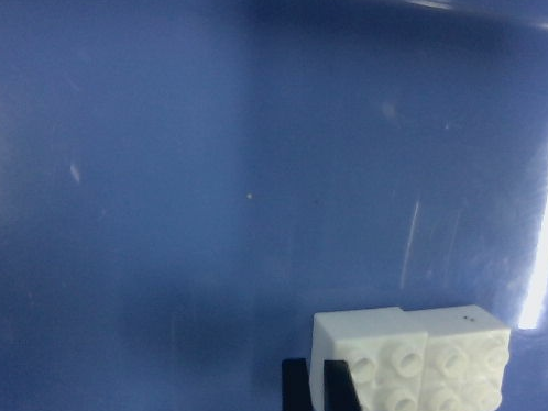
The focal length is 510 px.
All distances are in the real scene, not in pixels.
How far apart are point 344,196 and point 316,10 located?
5.6cm

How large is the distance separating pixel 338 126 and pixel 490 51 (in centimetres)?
5.6

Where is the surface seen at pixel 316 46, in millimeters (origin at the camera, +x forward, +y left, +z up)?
(148, -12, 46)

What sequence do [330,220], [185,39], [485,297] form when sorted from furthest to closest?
[485,297], [330,220], [185,39]

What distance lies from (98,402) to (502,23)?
0.568 feet

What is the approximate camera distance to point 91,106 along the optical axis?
13.6 centimetres

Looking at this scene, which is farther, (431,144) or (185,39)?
(431,144)

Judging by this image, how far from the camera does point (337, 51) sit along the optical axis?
150 mm

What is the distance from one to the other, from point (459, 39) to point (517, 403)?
0.479 ft

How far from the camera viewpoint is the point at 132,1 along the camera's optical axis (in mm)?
133

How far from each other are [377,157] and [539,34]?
0.07 m

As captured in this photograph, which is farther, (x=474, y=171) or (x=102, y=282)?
(x=474, y=171)

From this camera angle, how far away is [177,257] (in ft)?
0.50

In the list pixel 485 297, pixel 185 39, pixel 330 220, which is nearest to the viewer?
pixel 185 39

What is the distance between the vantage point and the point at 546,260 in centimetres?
19.1

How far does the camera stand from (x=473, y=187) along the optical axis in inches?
6.85

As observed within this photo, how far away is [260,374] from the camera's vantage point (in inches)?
6.68

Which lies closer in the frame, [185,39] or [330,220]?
[185,39]

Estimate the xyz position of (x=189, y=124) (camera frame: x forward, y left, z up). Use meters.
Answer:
(0.144, 0.024, 0.023)

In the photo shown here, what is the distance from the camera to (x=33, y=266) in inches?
5.59

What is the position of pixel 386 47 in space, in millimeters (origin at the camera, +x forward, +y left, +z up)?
(154, -34, 47)

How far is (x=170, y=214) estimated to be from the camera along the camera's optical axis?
14.9 centimetres

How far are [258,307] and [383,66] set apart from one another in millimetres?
85
